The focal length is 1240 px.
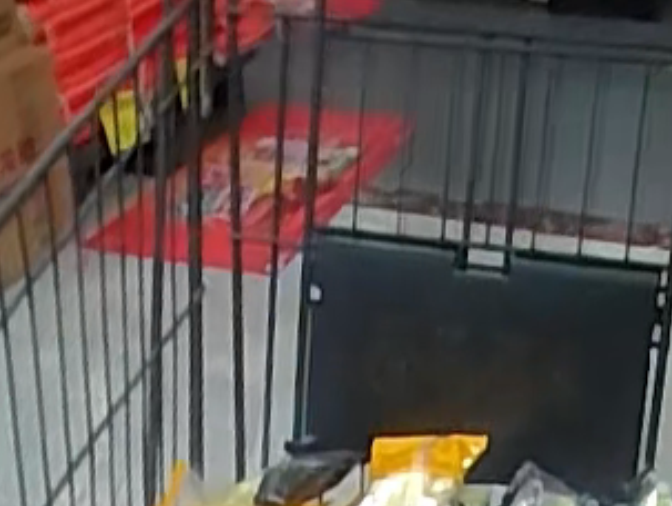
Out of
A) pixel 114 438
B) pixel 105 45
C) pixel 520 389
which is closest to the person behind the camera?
pixel 114 438

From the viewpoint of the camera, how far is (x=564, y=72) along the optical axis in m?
2.10

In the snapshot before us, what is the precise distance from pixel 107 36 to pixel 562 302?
1.41 metres

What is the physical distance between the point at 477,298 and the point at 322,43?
1.95 m

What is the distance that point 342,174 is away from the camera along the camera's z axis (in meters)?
2.40

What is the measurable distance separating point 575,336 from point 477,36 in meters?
1.72

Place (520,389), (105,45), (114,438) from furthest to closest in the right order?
(105,45) → (520,389) → (114,438)

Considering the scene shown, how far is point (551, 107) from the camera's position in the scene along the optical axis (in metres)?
2.11

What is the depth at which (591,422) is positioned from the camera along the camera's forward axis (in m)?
0.82

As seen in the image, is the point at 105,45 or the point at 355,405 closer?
the point at 355,405

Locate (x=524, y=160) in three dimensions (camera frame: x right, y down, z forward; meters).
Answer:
(0.331, -0.162, 2.170)

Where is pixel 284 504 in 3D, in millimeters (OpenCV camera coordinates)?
(-32, 158, 775)

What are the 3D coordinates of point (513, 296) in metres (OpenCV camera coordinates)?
(0.109, 0.026, 0.758)

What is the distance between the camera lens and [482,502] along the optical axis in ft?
2.54

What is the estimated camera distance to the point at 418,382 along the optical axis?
83.5 cm

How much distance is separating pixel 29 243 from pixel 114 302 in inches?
4.06

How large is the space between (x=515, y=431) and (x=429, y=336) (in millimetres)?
103

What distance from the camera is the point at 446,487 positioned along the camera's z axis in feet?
2.43

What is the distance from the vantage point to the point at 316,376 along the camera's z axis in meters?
0.86

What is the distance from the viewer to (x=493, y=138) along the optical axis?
230.3 centimetres

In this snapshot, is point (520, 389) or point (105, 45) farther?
point (105, 45)

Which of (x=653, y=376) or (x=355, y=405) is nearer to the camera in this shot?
(x=653, y=376)

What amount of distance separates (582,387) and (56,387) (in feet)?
1.11
